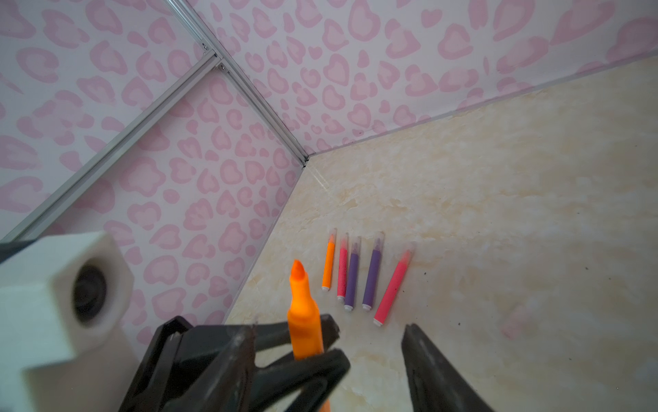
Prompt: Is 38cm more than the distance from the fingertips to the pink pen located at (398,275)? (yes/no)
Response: Yes.

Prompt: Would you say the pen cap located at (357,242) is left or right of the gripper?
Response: right

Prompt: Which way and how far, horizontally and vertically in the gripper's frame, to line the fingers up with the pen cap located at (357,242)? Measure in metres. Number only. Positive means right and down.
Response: (0.07, 0.18)

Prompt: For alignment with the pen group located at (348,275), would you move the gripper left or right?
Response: right

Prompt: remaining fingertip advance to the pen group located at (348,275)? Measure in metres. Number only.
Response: 0.27

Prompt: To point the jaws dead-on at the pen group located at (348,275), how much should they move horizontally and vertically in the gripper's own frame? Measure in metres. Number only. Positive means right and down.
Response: (0.04, 0.22)

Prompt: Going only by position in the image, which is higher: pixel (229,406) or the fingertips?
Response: The fingertips.

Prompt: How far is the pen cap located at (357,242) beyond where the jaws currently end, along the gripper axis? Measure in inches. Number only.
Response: 13

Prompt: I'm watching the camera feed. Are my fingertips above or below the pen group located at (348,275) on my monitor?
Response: Below.

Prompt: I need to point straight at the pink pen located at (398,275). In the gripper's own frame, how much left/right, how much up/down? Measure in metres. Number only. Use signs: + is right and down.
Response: (0.12, 0.17)

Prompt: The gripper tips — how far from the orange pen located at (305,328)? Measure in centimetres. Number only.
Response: 1

